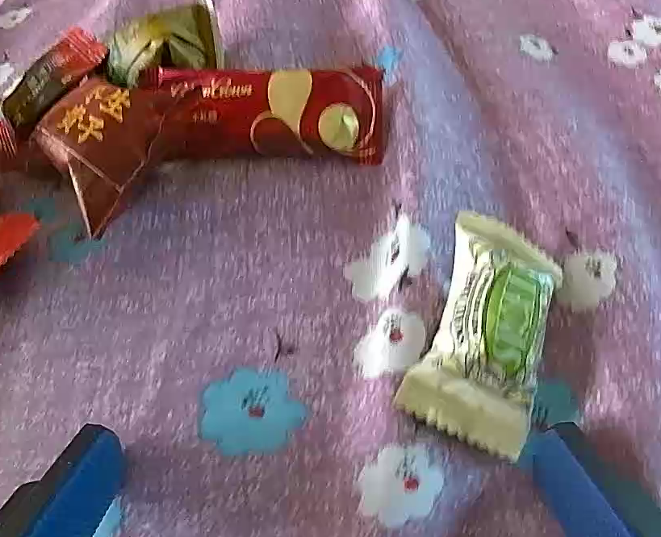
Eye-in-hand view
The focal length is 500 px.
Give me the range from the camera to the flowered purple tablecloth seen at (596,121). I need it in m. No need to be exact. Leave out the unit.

0.17

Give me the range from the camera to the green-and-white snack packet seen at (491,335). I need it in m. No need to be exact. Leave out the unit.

0.11

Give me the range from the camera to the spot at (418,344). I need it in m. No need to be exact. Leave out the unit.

0.12

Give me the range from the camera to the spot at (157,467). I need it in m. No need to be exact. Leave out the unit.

0.11

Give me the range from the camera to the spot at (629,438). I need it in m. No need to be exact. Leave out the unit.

0.10

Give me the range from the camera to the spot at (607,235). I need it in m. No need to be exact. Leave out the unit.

0.13

